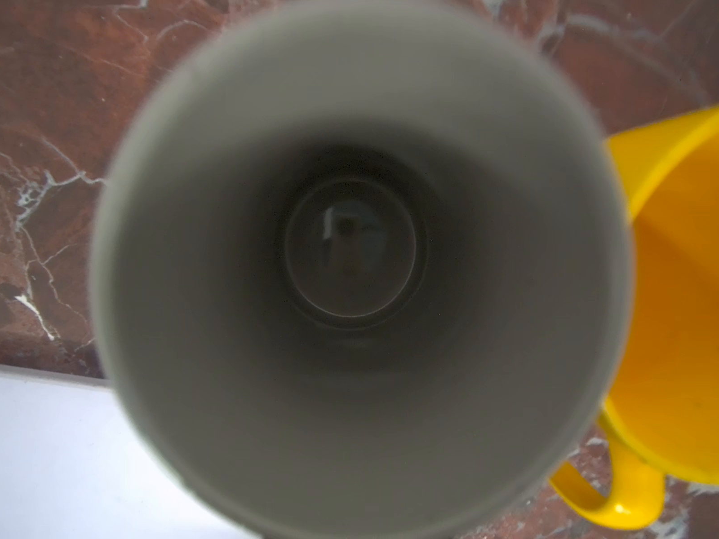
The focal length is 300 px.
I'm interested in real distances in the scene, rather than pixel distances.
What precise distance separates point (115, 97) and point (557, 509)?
324 millimetres

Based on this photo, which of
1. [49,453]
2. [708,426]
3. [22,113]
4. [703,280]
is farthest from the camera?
[49,453]

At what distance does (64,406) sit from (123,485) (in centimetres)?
5.3

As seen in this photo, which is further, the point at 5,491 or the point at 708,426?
the point at 5,491

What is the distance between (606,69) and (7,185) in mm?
297

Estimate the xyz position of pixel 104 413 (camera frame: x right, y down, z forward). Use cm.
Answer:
(-13.9, 7.4, 16.2)

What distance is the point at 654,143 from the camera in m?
0.064

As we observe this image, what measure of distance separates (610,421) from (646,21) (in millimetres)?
181

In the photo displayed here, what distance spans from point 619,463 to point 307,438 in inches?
3.69

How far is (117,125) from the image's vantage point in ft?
0.471

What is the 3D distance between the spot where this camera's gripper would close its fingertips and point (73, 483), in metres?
0.187

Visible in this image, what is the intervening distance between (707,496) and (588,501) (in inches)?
7.10

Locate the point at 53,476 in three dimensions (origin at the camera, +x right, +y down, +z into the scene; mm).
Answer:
(-173, 110, 166)

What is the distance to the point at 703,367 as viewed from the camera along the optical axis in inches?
3.90

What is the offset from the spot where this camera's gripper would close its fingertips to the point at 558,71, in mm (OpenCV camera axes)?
(99, -140, 55)

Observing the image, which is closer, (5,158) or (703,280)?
(703,280)

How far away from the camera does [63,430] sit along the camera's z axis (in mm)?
162

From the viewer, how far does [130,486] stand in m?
0.169

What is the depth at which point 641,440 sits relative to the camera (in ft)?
0.236

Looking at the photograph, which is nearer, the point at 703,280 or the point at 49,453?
the point at 703,280

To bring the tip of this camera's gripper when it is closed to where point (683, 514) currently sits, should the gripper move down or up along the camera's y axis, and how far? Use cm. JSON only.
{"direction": "down", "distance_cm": 9.3}

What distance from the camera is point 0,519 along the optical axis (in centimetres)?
16.8

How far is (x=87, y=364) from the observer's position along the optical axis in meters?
0.160

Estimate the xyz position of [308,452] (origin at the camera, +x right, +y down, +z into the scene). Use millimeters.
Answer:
(-11, 37, 64)

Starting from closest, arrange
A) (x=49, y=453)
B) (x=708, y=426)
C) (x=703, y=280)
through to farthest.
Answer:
(x=708, y=426) < (x=703, y=280) < (x=49, y=453)

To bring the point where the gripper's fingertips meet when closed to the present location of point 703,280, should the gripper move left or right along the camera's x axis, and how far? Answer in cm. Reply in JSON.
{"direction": "right", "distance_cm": 12.4}

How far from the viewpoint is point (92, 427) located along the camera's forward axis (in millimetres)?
162
